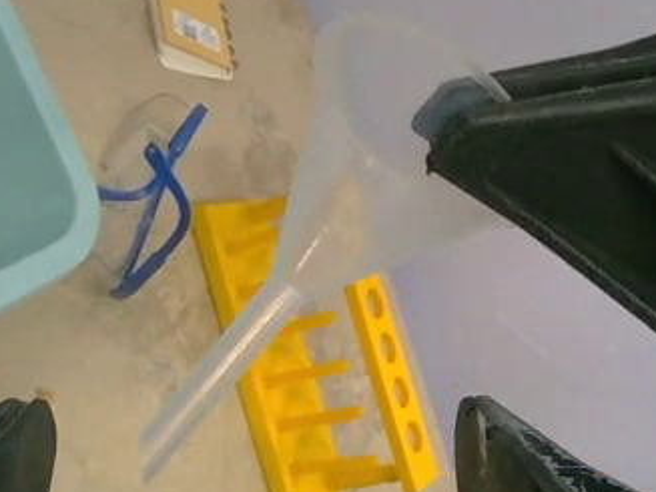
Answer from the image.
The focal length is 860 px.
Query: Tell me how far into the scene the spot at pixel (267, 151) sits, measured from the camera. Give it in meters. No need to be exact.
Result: 0.71 m
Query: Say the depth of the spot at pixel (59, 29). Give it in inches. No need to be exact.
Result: 21 in
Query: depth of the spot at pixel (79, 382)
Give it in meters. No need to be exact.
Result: 0.48 m
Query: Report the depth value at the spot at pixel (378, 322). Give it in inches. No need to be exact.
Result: 21 in
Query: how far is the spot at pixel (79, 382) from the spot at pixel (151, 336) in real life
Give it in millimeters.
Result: 69 mm
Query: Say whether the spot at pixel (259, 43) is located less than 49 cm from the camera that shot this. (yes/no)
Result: No
